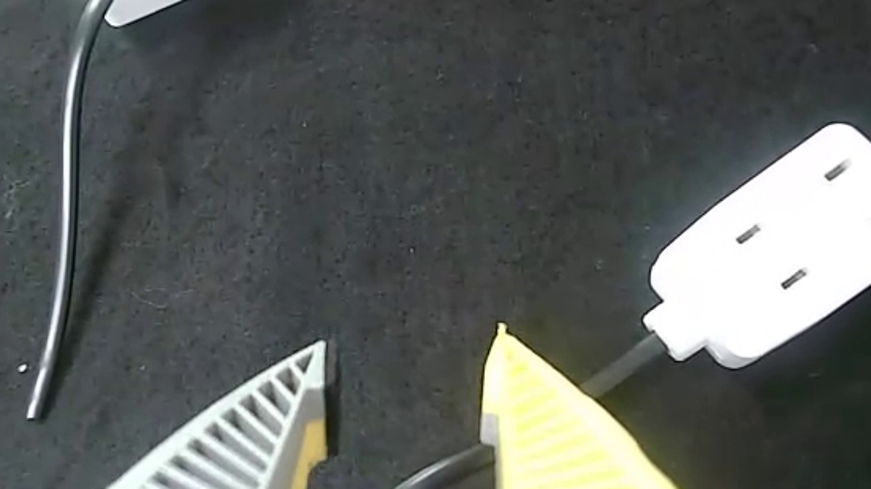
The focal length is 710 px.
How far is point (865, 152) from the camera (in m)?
0.130
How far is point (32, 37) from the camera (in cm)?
20.6
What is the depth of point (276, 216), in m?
0.171
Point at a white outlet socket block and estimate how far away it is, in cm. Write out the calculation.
Location: (787, 244)
Endpoints: (733, 194), (822, 319)
Size in the image = sqrt((822 - 733)^2 + (319 - 194)^2) = 153 px
Physical size ≈ 2.7 cm
Distance from the camera = focal length * physical size / size in the image = 710 * 2.7 / 153 = 12.5 cm
